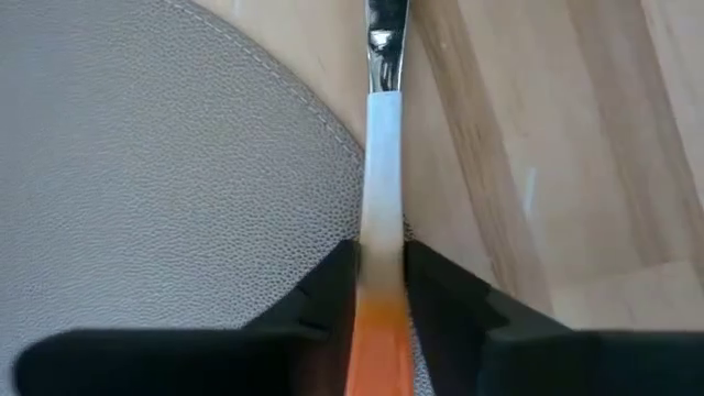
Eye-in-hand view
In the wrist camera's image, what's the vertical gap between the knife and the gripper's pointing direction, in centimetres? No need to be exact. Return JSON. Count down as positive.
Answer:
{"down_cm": 3}
